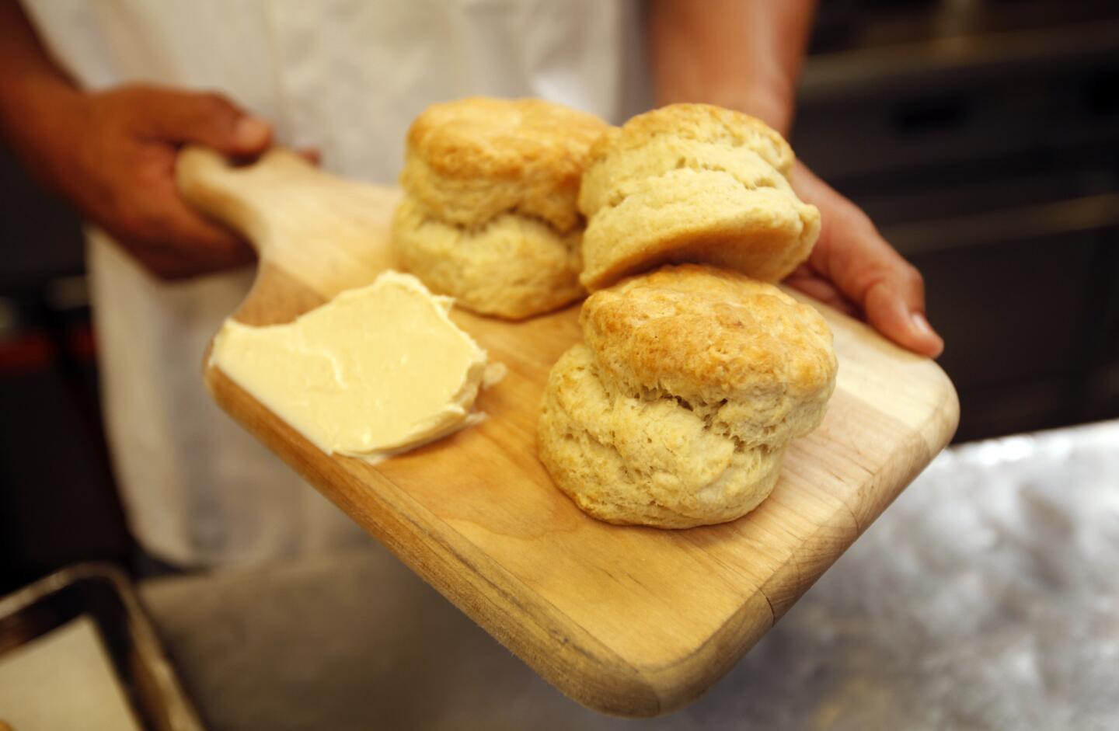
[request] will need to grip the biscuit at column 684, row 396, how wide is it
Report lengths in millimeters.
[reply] 67 millimeters
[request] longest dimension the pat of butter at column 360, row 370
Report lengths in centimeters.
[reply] 7.9 centimeters
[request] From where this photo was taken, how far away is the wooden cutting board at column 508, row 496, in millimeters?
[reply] 363 millimeters
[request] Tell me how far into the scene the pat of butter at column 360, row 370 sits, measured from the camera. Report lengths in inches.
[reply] 15.4 inches
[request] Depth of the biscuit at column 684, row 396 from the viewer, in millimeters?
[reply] 342 millimeters
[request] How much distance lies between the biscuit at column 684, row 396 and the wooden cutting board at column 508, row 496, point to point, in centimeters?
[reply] 5.7 centimeters
